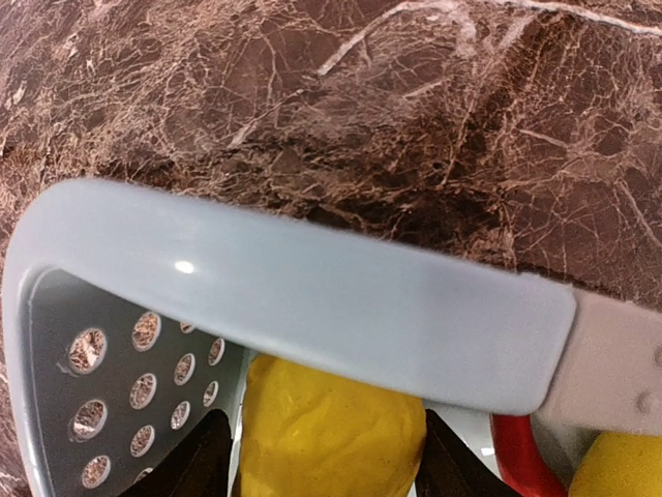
Out of point (22, 136) and point (277, 13), which is closer in? point (277, 13)
Out of point (362, 16) and point (126, 15), which is closer in? point (362, 16)
Find the real distance, not the image one, between point (312, 23) and point (22, 136). about 6.9 inches
From this vantage point, how far off is point (312, 23)? about 4.2 inches
Is the camera more than 2 inches away from point (259, 29)? yes
Point (259, 29) is how far from point (600, 224)? about 5.4 inches
Estimate the distance between the camera and point (600, 224). about 3.6 inches
How much is the distance from point (126, 15) to point (277, 13)? about 3.2 inches
